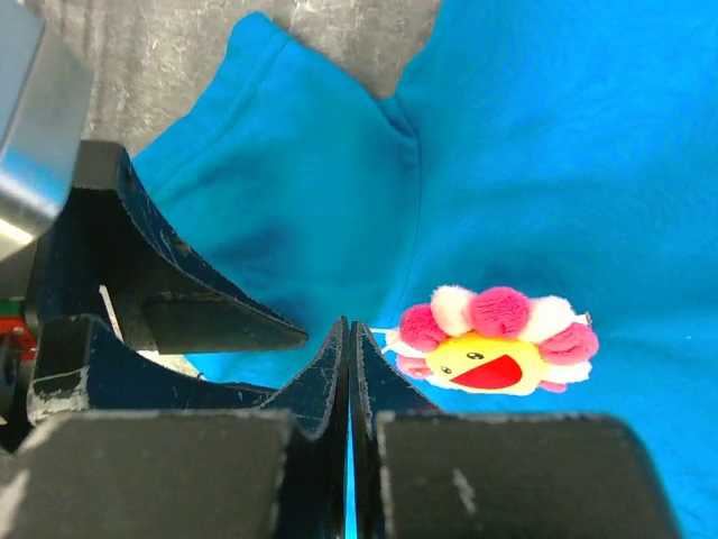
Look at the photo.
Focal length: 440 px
Operator: Checking: how far is point (616, 236) from my camera right now? Roughly is fine.
Robot: It's 16 cm away.
Operator: Does the gap between the lens and point (453, 273) exceed 12 cm? Write 1 for yes and 0 for no.
Robot: 1
Operator: Could you check if point (332, 378) is closer to the camera than 4.6 cm? Write 1 for yes and 0 for no.
Robot: 0
Operator: What's the camera's distance to point (358, 393)? Roughly is fine.
Robot: The camera is 9 cm from point (358, 393).
Operator: Taking point (98, 218) as the reference, how far behind it is point (423, 239) in depth? Roughly is fine.
Robot: 6 cm.
Operator: Does point (684, 417) fall at a range of less than 10 cm from the camera? Write 1 for yes and 0 for no.
Robot: 0
